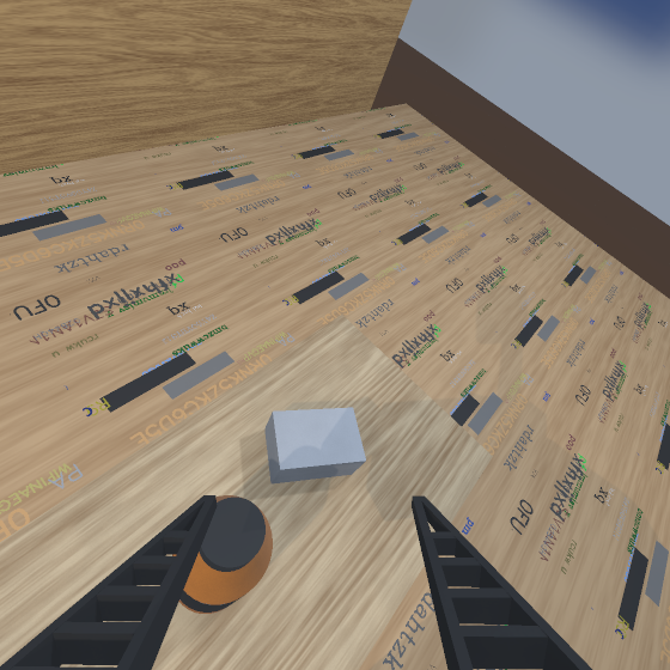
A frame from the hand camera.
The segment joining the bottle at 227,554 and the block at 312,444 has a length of 0.133 m.
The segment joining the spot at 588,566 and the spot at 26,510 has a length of 0.442 m.
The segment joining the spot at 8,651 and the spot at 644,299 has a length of 0.880 m.
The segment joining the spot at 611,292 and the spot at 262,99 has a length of 0.671 m.
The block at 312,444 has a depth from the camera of 0.311 m.
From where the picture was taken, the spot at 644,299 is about 0.697 m away.
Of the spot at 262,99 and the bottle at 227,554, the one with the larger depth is the spot at 262,99.
